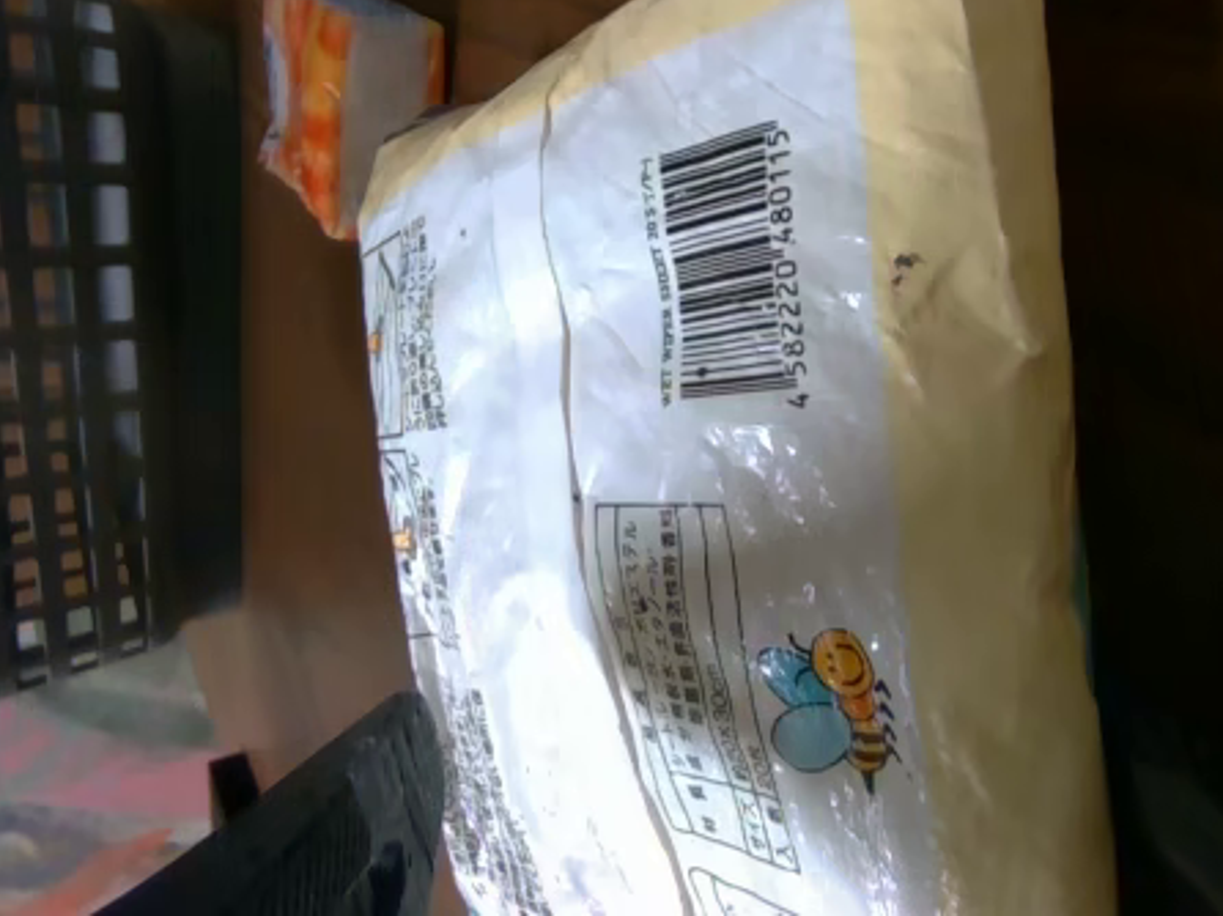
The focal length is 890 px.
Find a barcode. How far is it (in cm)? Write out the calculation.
Pixel: (725, 256)
Edges: (718, 138), (737, 393)
Span in pixels = sqrt((737 - 718)^2 + (393 - 138)^2) = 256 px
True span ≈ 2.5 cm
Depth = focal length * true span / span in pixels = 890 * 2.5 / 256 = 8.7 cm
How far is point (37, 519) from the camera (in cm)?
41.5
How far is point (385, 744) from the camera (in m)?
0.079
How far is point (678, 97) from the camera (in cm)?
8.9
